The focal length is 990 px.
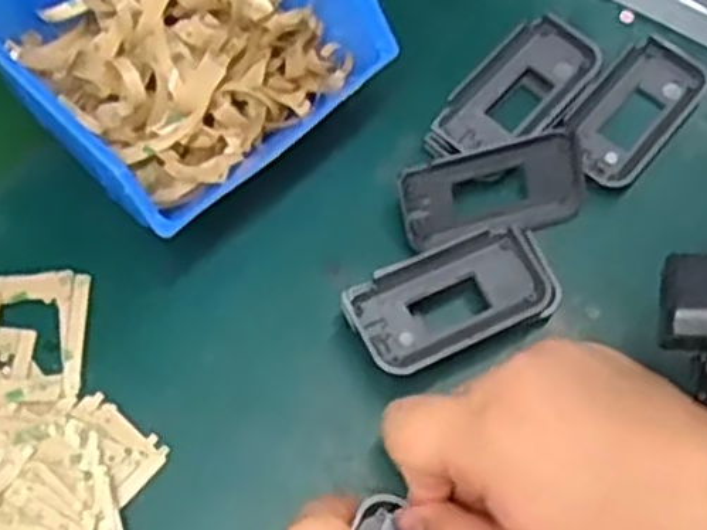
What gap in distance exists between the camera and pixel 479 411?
307 mm

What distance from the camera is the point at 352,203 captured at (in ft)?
1.350

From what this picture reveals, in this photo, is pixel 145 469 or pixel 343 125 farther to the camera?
pixel 343 125

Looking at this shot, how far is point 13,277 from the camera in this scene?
1.283 feet

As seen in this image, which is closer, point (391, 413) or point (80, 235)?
point (391, 413)

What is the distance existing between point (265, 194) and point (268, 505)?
0.418ft

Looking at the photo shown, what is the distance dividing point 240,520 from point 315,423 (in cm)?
4.5

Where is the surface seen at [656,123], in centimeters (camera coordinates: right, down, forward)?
(13.1, -6.1, 42.5)

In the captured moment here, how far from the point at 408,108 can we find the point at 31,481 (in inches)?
8.49

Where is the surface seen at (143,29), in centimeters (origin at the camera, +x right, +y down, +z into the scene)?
(-8.5, -9.5, 40.0)

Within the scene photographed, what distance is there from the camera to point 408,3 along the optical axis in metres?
0.463

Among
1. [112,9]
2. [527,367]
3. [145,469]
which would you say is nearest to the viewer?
[527,367]

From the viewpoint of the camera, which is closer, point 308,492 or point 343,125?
point 308,492

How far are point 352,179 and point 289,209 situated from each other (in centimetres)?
3.0

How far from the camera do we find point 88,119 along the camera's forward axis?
390 mm

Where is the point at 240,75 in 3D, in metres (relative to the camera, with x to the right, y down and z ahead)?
(-0.046, -0.077, 0.401)

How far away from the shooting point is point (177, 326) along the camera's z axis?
0.381 m

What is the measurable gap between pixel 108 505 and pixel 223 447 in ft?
0.150

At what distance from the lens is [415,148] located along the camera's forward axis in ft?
1.373

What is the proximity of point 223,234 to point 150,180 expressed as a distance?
1.42 inches

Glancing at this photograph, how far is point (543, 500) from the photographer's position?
295 millimetres

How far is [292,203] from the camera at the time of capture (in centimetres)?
41.1

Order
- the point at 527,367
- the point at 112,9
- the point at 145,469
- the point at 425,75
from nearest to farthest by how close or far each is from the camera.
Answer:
the point at 527,367
the point at 145,469
the point at 112,9
the point at 425,75
